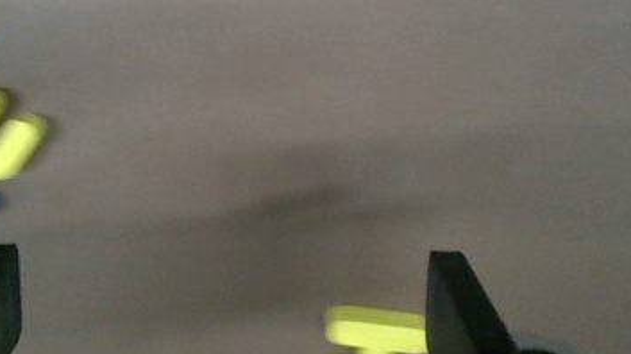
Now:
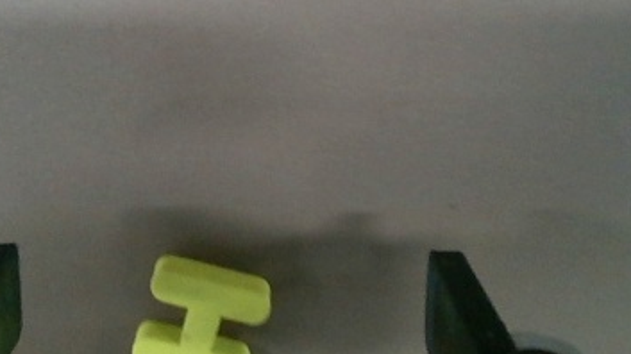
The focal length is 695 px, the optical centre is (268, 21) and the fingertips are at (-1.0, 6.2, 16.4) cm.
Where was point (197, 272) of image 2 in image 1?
[364, 317]
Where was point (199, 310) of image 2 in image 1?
[371, 347]
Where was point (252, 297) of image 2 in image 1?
[415, 333]
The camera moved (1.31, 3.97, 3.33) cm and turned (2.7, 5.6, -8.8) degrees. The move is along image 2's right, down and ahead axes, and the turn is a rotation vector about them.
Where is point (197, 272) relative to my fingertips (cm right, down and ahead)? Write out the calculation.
In image 1: (364, 317)
Lens distortion: small
With the camera's turn undone = (364, 317) rotated by (-2.7, -5.6, 8.8) degrees = (248, 361)
Shift in y = 361 - 272 = 89 px
Pixels from centre = 361 - 21 = 340 px
Depth = (focal length * move down - pixels from centre * move ahead) / shift = (695 * 3.97 - 340 * 3.33) / 89 = (2759.15 - 1132.2) / 89 = 1626.95 / 89 = 18.3 cm
Right of the camera = (x - centre x) * depth / focal length = (197 - 268) * 18.3 / 695 = -1.9 cm
Down from the camera = (y - centre y) * depth / focal length = (272 - 21) * 18.3 / 695 = 6.6 cm
Offset = (right, down, depth) - fingertips = (-1.9, 6.6, 18.3) - (-1.0, 6.2, 16.4) = (-0.9, 0.4, 1.9) cm
Between the fingers? no
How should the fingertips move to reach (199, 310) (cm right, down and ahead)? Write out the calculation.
In image 1: (371, 347)
Lens distortion: small
With the camera's turn undone = (371, 347) rotated by (-2.7, -5.6, 8.8) degrees = (250, 393)
Shift in y = 393 - 310 = 83 px
Pixels from centre = 393 - 21 = 372 px
Depth = (focal length * move down - pixels from centre * move ahead) / shift = (695 * 3.97 - 372 * 3.33) / 83 = (2759.15 - 1238.76) / 83 = 1520.39 / 83 = 18.3 cm
Right of the camera = (x - centre x) * depth / focal length = (199 - 268) * 18.3 / 695 = -1.8 cm
Down from the camera = (y - centre y) * depth / focal length = (310 - 21) * 18.3 / 695 = 7.6 cm
Offset = (right, down, depth) - fingertips = (-1.8, 7.6, 18.3) - (-1.0, 6.2, 16.4) = (-0.8, 1.4, 1.9) cm
Between the fingers? no
